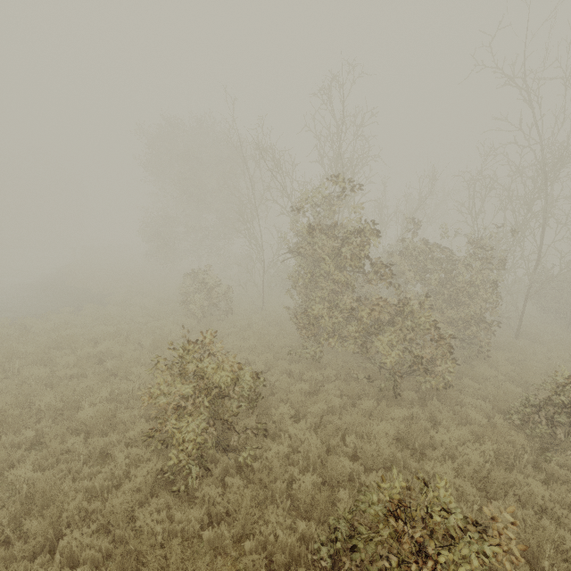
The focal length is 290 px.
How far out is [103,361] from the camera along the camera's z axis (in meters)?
10.3

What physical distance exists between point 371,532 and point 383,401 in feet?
15.4

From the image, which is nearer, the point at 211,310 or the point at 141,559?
the point at 141,559

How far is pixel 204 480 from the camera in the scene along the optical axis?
16.9 ft

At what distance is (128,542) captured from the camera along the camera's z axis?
4.09m

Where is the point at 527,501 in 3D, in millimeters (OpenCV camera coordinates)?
(4587, 4097, 5406)

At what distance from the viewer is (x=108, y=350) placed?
406 inches

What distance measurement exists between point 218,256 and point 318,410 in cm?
2236

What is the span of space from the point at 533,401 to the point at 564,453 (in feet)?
3.70

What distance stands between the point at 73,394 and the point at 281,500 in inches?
243

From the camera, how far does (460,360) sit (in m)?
11.6

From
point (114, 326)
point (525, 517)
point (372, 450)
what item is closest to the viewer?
point (525, 517)

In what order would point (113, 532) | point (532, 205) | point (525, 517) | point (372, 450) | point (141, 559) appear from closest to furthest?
point (141, 559), point (113, 532), point (525, 517), point (372, 450), point (532, 205)

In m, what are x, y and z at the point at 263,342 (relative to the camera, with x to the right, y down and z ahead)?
(-0.89, 2.30, 11.61)

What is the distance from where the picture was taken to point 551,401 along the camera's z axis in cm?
688

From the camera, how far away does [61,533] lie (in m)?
4.30

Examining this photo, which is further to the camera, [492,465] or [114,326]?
[114,326]

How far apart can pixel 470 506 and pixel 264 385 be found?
4482 millimetres

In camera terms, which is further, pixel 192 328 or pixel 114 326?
pixel 192 328

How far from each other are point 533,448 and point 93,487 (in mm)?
9646

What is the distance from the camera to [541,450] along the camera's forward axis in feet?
23.4

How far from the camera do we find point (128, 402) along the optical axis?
7.96 metres

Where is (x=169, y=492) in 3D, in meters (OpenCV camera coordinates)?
(-2.16, 3.86, 5.34)
